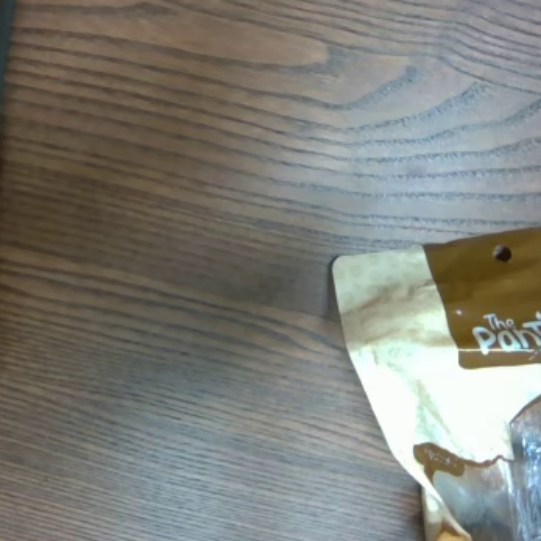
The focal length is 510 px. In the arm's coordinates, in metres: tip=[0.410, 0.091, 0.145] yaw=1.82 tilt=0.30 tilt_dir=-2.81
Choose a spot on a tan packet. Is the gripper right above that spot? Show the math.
Tan packet: pixel (507, 325)
Where the gripper would land: (261, 284)
Offset right in the picture ≈ 0.105 m
Offset up in the picture ≈ -0.010 m
Picture right, in the arm's axes = (cos(yaw), sin(yaw)) = (cos(1.82), sin(1.82)) = (-0.247, 0.969)
Picture up, in the arm's axes = (-sin(yaw), cos(yaw)) = (-0.969, -0.247)
Move = offset right × picture right + offset up × picture up = 0.105 × (-0.247, 0.969) + (-0.010) × (-0.969, -0.247) = (-0.016, 0.104) m
New position = tip + move = (0.410, 0.091) + (-0.016, 0.104) = (0.394, 0.195) m
Distance to move = √((-0.016)² + 0.104²) = 0.105 m
Lined up (within 0.02 m)? 0.105 ≥ 0.02, so no
